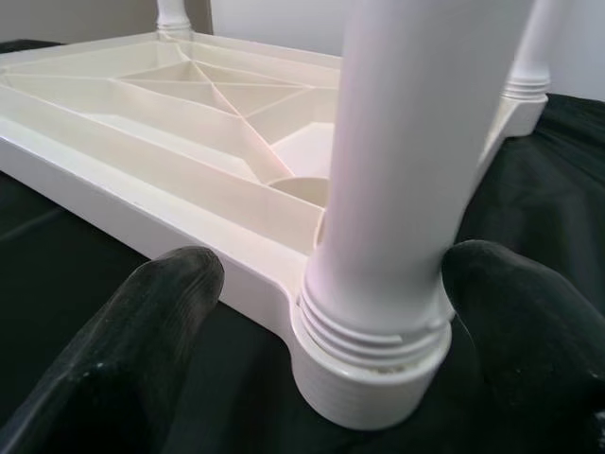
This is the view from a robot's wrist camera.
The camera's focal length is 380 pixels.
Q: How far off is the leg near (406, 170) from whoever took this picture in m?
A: 0.078 m.
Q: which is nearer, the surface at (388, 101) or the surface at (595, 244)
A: The surface at (388, 101).
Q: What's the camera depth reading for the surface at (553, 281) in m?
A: 0.069 m.
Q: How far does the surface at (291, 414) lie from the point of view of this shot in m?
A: 0.119 m.
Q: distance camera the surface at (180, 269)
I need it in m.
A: 0.079 m.
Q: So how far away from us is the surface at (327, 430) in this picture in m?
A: 0.115 m.
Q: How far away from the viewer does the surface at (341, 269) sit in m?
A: 0.096 m.
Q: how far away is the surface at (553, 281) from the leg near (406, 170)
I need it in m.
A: 0.034 m.
